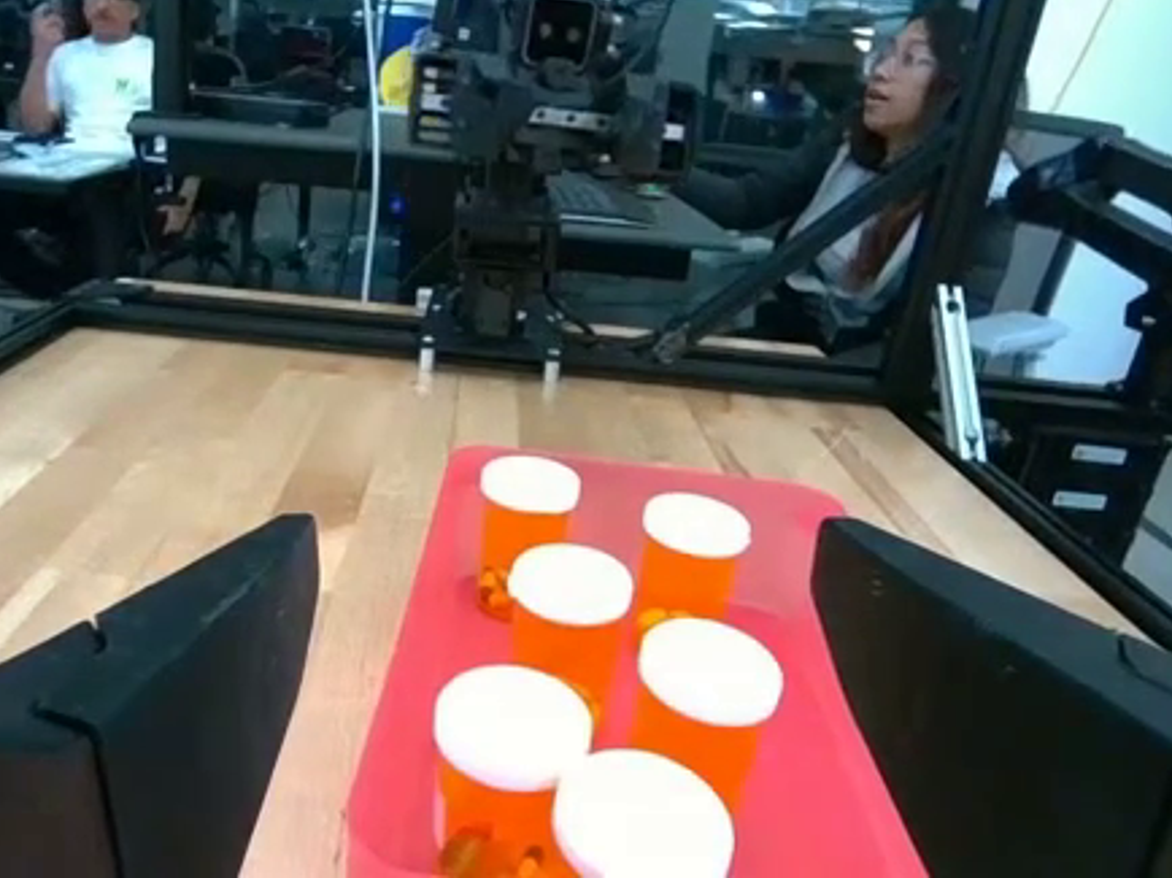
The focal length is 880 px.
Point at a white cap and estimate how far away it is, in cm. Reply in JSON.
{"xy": [644, 819], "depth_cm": 21.9}
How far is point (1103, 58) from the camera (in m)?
2.114
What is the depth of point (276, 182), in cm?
107.0
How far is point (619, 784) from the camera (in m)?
0.229
